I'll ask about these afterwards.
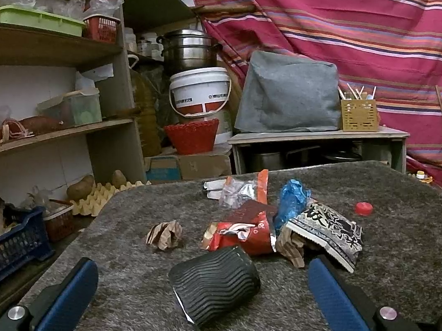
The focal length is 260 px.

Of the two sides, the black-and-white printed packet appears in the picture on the right.
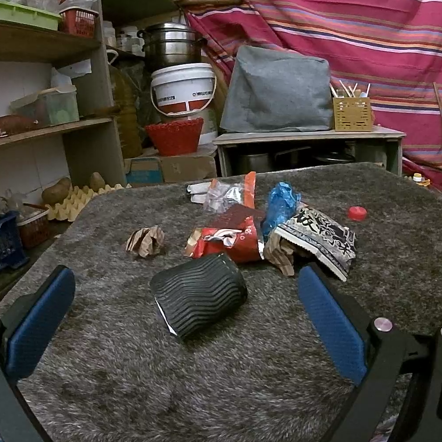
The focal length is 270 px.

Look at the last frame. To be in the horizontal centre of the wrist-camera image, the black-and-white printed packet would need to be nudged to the left.
